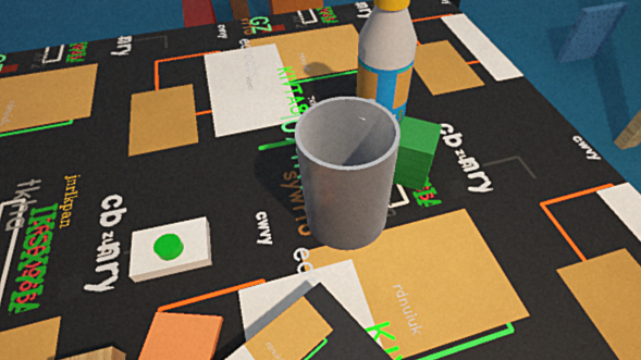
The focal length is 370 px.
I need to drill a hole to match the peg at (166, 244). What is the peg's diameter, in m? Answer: 0.021
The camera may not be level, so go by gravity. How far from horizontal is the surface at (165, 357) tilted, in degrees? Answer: 0
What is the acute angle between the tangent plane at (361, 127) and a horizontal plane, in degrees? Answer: 90
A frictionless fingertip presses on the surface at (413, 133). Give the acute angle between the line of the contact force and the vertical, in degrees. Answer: 0
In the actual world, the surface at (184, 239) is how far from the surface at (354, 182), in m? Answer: 0.165
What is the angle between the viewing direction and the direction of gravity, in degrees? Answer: 40
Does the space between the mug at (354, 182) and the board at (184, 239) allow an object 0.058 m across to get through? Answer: Yes
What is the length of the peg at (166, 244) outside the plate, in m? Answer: 0.009
